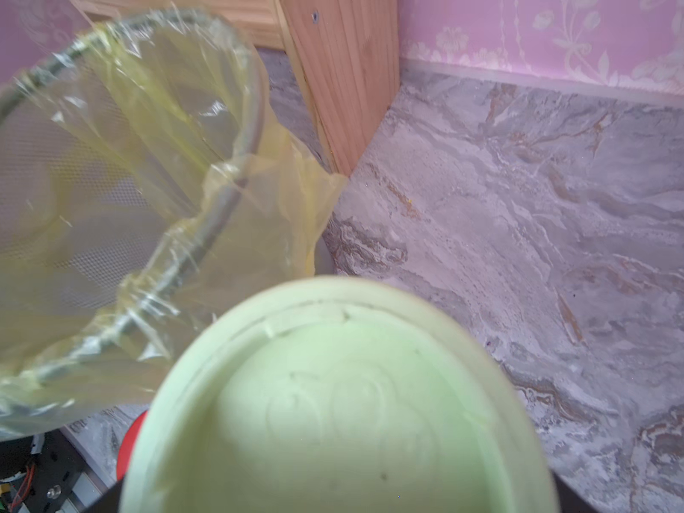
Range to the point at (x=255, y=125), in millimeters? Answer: 137 mm
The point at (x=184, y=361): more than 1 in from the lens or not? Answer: Yes
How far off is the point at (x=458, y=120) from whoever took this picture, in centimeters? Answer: 43.9 cm
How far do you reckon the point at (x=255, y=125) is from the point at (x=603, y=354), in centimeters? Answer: 38.2 cm
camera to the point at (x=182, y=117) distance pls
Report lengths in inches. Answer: 10.0 in
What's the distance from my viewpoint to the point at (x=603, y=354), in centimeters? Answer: 30.2 cm
